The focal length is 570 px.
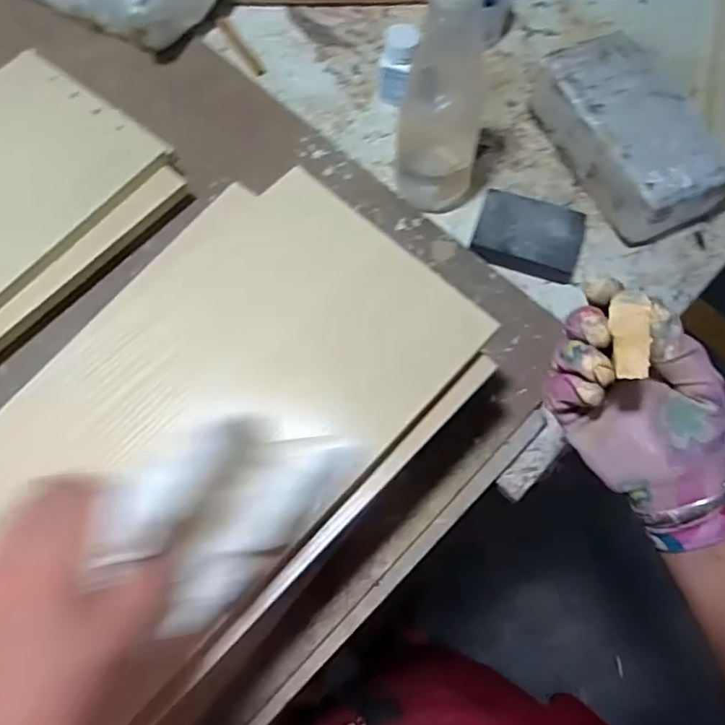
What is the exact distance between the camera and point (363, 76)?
65.4 cm

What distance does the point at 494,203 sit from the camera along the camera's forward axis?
1.843 feet

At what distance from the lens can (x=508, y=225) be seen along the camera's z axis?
55.0cm

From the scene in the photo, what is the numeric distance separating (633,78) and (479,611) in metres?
1.158

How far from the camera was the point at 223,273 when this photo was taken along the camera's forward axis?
419mm

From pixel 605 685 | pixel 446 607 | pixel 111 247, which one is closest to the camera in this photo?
pixel 111 247

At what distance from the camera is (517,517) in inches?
51.76

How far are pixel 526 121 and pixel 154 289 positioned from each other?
44.7 cm

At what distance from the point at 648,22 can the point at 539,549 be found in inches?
40.58

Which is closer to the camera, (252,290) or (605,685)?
(252,290)

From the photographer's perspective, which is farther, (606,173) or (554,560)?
(554,560)

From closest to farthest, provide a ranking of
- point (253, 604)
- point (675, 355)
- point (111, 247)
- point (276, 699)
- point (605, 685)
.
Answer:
point (675, 355), point (253, 604), point (276, 699), point (111, 247), point (605, 685)

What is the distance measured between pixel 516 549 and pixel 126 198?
1.129 meters

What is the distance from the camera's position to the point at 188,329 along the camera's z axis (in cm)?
41.6

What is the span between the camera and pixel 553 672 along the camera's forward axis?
1.256 m

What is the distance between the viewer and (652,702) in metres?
1.143

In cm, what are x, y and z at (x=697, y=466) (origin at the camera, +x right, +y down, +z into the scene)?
(18.2, 5.6, 30.9)

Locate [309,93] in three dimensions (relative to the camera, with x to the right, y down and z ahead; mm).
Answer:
(-59, -298, 643)

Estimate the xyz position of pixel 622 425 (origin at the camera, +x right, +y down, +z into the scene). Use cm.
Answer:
(15.2, 3.7, 33.1)

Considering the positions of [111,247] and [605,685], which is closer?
[111,247]

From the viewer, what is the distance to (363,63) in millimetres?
662

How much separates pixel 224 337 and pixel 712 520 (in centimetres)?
33.2

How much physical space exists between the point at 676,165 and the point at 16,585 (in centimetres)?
58.2
